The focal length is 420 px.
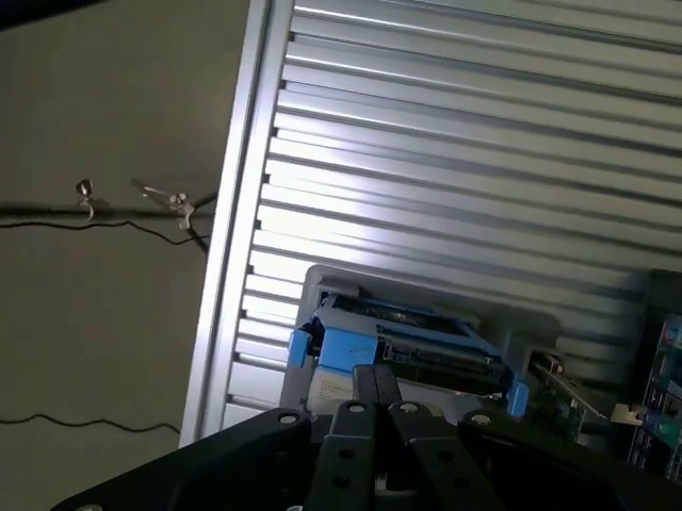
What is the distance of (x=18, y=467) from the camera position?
1378 mm

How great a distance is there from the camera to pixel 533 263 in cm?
35.3

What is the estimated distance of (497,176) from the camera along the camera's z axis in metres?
0.350

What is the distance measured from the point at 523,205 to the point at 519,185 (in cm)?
1.7

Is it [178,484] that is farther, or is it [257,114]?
[257,114]

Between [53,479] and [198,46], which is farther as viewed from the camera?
[53,479]

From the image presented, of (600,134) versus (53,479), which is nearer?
(600,134)

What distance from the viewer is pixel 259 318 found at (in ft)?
1.229

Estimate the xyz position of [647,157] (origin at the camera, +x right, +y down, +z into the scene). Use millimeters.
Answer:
(251, -84, 339)

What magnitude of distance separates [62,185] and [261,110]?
3.999 feet

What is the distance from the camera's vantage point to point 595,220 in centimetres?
34.6

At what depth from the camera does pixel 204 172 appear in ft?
4.029

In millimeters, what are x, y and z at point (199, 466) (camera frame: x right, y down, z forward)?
(-28, 41, 83)

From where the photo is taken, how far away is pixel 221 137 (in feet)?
3.990

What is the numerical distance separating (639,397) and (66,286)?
57.90 inches

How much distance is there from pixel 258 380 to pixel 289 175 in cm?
18.5

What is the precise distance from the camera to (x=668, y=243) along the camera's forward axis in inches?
13.52
